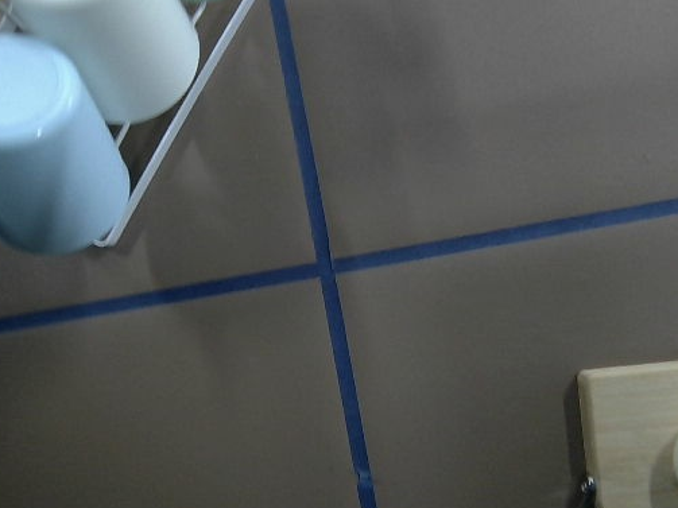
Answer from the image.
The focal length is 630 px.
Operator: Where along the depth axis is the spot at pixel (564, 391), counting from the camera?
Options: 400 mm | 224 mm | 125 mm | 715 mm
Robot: 400 mm
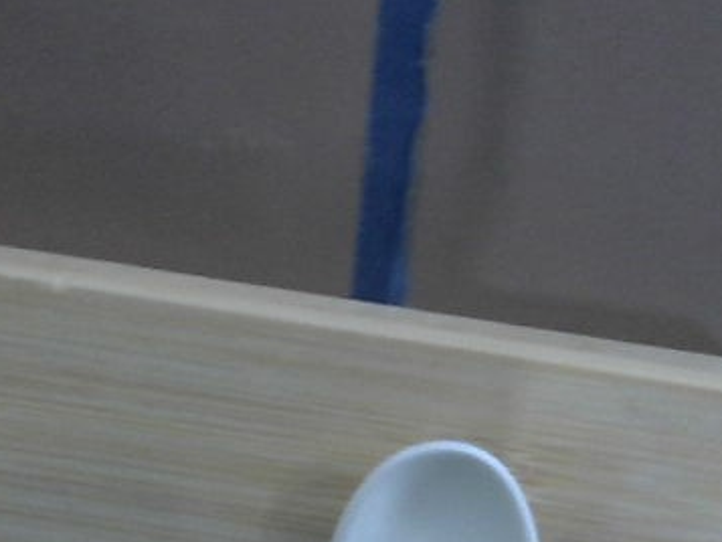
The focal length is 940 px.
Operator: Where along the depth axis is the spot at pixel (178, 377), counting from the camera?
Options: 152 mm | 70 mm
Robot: 152 mm
